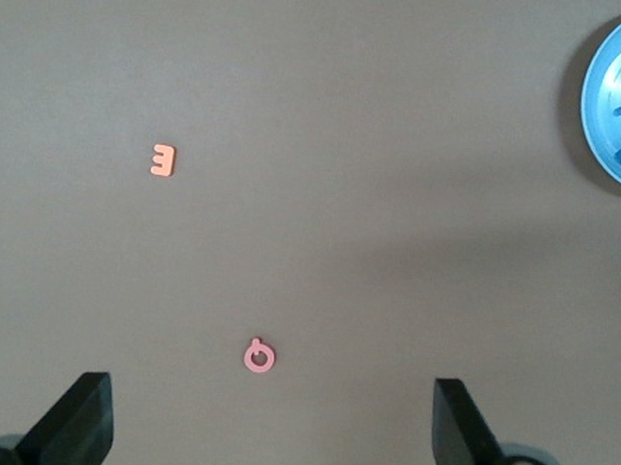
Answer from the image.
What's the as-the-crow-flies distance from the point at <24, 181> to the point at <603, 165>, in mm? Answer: 601 mm
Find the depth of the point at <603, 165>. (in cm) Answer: 54.6 cm
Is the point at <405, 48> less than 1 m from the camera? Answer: Yes
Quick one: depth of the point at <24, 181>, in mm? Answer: 577 mm
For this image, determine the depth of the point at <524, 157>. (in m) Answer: 0.573 m
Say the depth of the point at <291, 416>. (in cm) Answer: 62.7 cm
